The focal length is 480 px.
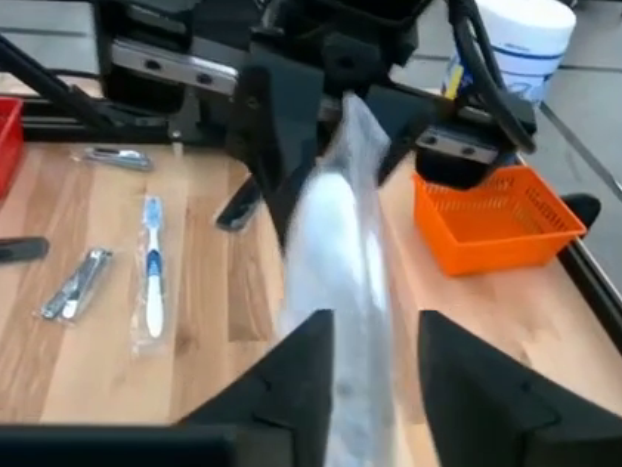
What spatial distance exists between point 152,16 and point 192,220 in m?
0.334

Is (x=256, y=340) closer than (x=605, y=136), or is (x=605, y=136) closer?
(x=256, y=340)

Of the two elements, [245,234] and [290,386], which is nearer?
[290,386]

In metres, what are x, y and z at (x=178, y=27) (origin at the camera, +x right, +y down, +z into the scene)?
(-0.050, -0.078, 0.185)

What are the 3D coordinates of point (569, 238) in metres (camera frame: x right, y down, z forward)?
(0.259, 0.005, 0.469)

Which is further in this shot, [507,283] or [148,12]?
[507,283]

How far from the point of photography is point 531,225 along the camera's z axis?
0.529 metres

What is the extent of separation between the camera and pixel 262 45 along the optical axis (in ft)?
0.584

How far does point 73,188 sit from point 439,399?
1.699 feet

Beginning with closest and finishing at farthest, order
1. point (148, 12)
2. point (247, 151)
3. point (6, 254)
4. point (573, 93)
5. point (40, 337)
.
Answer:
point (148, 12)
point (247, 151)
point (40, 337)
point (6, 254)
point (573, 93)

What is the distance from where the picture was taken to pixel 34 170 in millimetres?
532

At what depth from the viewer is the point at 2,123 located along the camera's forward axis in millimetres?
541

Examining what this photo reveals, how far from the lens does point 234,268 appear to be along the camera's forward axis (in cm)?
46.1

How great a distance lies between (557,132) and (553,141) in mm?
106

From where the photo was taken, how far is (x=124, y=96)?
0.679 ft

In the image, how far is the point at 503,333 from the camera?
17.19 inches

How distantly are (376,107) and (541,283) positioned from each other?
383 mm

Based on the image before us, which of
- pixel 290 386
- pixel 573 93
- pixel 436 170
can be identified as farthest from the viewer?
pixel 573 93

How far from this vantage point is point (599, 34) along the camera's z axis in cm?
363.7

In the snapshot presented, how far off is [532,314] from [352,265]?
1.313 ft

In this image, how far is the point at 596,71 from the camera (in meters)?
3.137

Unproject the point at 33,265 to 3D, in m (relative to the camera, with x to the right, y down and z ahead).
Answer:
(-0.249, 0.029, 0.439)

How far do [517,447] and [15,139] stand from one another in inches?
23.05
